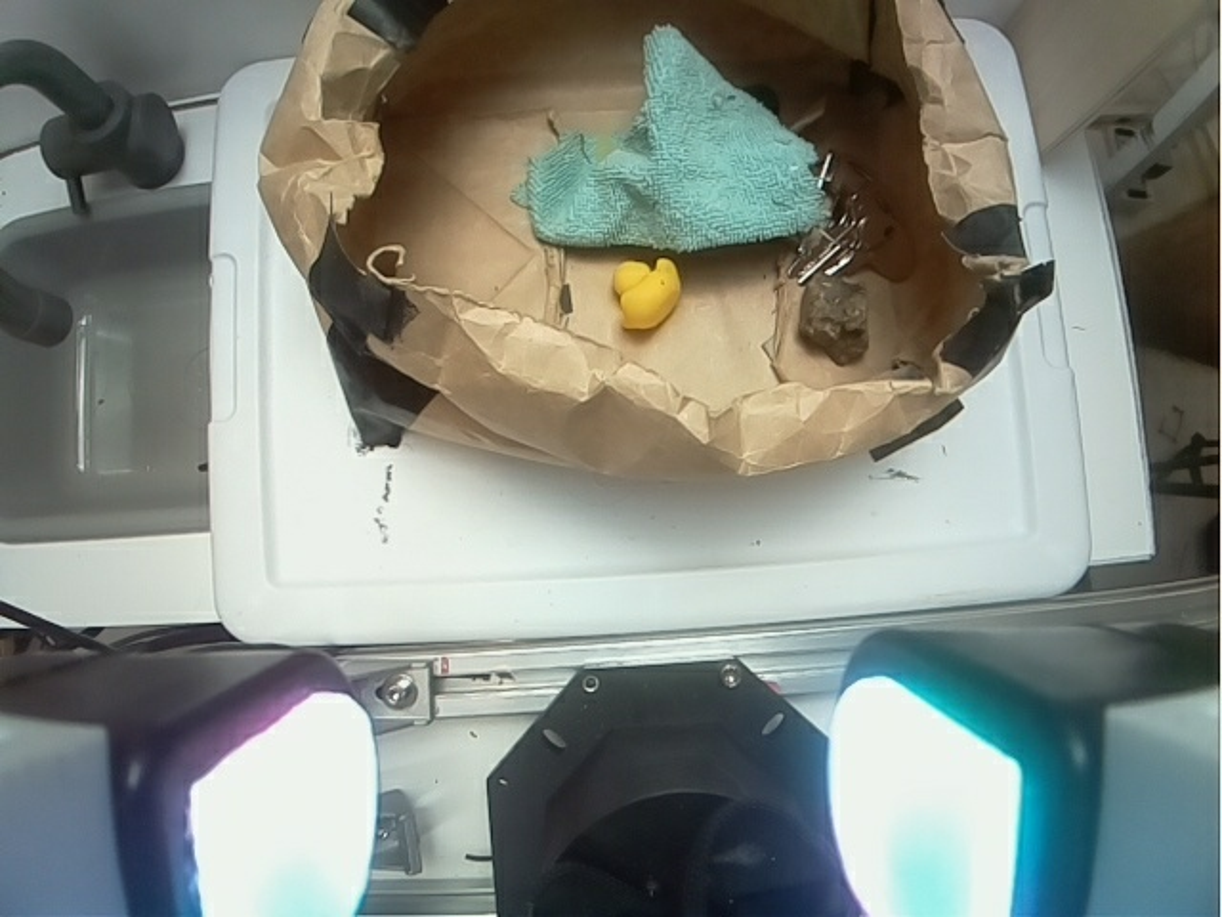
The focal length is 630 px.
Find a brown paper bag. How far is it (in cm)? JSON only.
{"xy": [434, 310], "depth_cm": 18.4}
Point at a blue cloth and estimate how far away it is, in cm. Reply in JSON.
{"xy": [707, 172], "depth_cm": 25.4}
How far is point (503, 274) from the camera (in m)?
0.292
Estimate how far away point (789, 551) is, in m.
0.289
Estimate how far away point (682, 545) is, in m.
0.290
